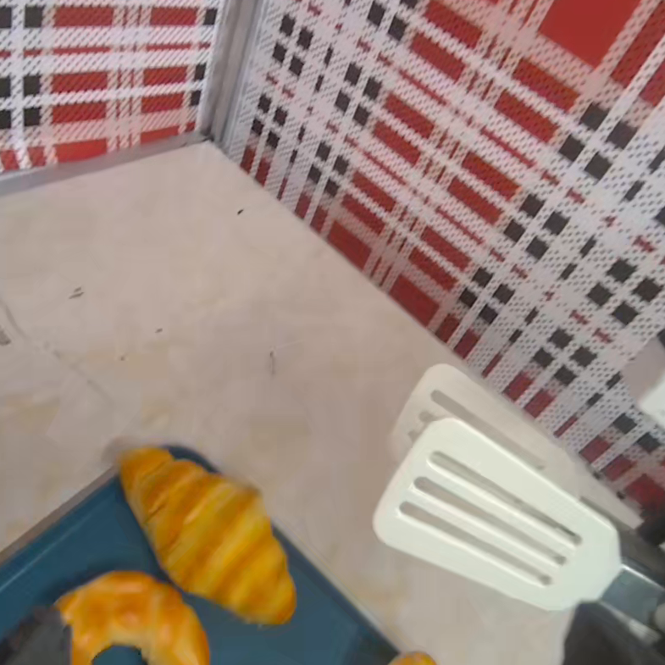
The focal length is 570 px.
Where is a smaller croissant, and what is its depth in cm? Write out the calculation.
Position in the image: (199, 515)
Opposite edges: (158, 562), (262, 508)
Span in the image = √((262 - 158)² + (562 - 508)²) = 117 px
True span ≈ 7.3 cm
Distance from the camera = focal length × true span / span in the image = 570 × 7.3 / 117 = 35.6 cm
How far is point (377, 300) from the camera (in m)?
0.674
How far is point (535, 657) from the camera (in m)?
0.451
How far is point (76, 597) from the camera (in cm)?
33.8
